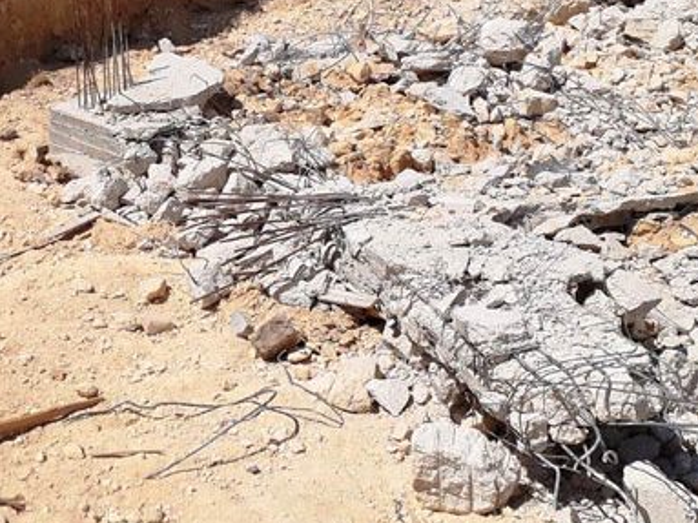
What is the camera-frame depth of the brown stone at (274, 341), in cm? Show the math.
Opposite edges: (255, 356), (299, 328)
Real span across the line of sight ~ 30.7 cm
Span in pixels = sqrt((299 - 255)**2 + (356 - 328)**2) = 52 px
Focal length ~ 1160 px
Distance = focal length * real span / span in pixels = 1160 * 30.7 / 52 = 684.8 cm
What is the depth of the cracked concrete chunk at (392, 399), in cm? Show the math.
Opposite edges: (368, 392), (412, 392)
Real span across the line of sight ~ 24.3 cm
Span in pixels = 412 - 368 = 44 px
Distance = focal length * real span / span in pixels = 1160 * 24.3 / 44 = 640.6 cm
